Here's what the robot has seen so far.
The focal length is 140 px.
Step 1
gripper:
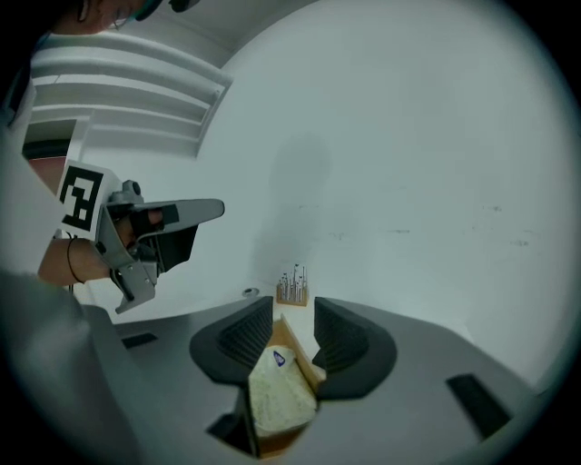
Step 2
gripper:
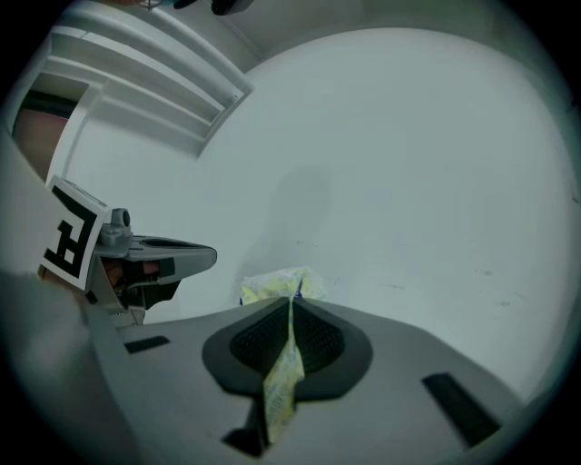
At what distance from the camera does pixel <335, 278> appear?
13.3 inches

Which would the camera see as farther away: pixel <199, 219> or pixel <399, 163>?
pixel <199, 219>

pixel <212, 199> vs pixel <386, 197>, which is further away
pixel <212, 199>

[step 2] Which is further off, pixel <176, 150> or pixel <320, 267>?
pixel <176, 150>

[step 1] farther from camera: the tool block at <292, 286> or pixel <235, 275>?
pixel <235, 275>

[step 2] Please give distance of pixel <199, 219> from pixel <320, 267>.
29.6 inches

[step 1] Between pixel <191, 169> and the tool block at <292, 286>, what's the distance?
45.4 inches

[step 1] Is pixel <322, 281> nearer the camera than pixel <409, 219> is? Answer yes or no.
no

